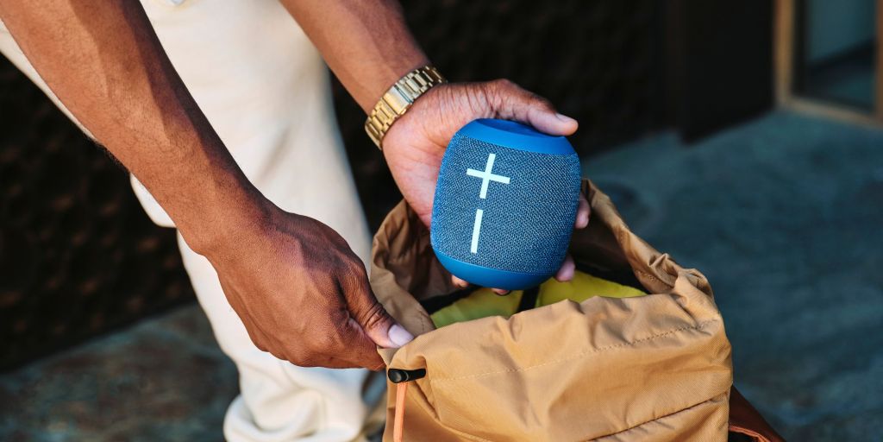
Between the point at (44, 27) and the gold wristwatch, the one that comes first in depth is the point at (44, 27).
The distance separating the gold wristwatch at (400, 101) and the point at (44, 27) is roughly 272 mm.
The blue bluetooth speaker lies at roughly 886 mm from the camera.
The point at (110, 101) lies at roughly 832 mm from the camera.
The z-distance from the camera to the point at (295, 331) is 867 mm.
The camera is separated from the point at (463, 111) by 982 mm.
